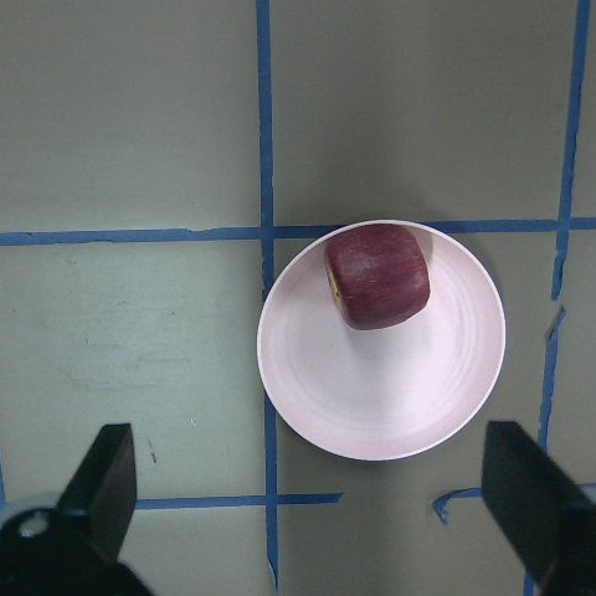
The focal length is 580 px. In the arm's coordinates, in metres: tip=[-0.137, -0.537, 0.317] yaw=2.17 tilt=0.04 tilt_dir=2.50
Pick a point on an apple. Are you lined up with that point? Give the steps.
Apple: pixel (378, 278)
Where the gripper would land: (272, 268)
Error right in the image: about 0.070 m
Error up in the image: about 0.003 m
Image right, in the arm's axes = (cos(yaw), sin(yaw)) = (cos(2.17), sin(2.17)) = (-0.564, 0.826)
Image up, in the arm's axes = (-sin(yaw), cos(yaw)) = (-0.826, -0.564)
Move = error right * image right + error up * image up = 0.070 * (-0.564, 0.826) + 0.003 * (-0.826, -0.564) = (-0.042, 0.056) m
Goal = tip + move = (-0.137, -0.537) + (-0.042, 0.056) = (-0.179, -0.481) m
Distance to move = sqrt((-0.042)^2 + 0.056^2) = 0.070 m
Lined up (within 0.02 m)? 0.070 >= 0.02, so no
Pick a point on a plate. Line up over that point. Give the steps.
Plate: pixel (384, 394)
Where the gripper would land: (272, 268)
Error right in the image: about 0.093 m
Error up in the image: about -0.110 m
Image right, in the arm's axes = (cos(yaw), sin(yaw)) = (cos(2.17), sin(2.17)) = (-0.564, 0.826)
Image up, in the arm's axes = (-sin(yaw), cos(yaw)) = (-0.826, -0.564)
Move = error right * image right + error up * image up = 0.093 * (-0.564, 0.826) + (-0.110) * (-0.826, -0.564) = (0.038, 0.139) m
Goal = tip + move = (-0.137, -0.537) + (0.038, 0.139) = (-0.099, -0.398) m
Distance to move = sqrt(0.038^2 + 0.139^2) = 0.144 m
Lined up already (within 0.02 m)? 0.144 >= 0.02, so no
